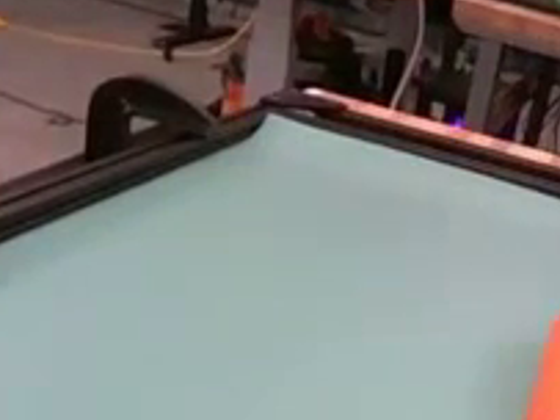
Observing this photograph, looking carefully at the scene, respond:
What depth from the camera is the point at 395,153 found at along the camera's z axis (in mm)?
845

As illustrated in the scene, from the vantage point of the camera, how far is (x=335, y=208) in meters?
0.682

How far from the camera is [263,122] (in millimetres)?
849

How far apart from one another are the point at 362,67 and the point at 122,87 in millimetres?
1758

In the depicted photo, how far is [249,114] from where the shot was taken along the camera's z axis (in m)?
0.838

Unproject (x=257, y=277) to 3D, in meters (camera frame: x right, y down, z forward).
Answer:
(-0.011, 0.041, 0.555)

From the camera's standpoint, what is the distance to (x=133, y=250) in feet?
1.871

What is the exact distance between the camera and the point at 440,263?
23.94 inches

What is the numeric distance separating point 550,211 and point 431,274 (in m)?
0.203

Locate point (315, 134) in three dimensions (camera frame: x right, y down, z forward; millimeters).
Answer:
(37, -70, 864)

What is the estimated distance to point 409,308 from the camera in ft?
1.776

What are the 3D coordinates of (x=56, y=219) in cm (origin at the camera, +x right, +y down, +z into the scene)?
(-13.1, 0.8, 59.6)

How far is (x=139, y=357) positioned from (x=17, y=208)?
0.161m

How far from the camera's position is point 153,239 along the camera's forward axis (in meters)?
0.589

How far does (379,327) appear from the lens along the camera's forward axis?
512 millimetres
